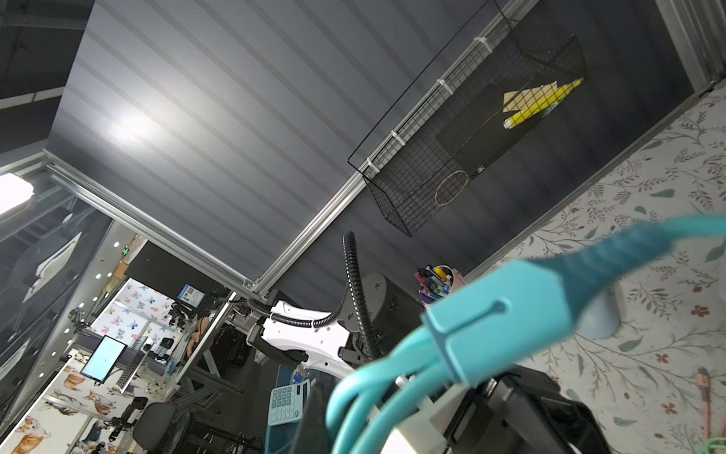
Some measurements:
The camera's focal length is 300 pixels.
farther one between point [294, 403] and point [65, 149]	point [294, 403]
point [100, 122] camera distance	55.3 cm
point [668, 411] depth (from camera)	42.6 cm
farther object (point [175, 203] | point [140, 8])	point [175, 203]
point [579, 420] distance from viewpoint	20.5 cm
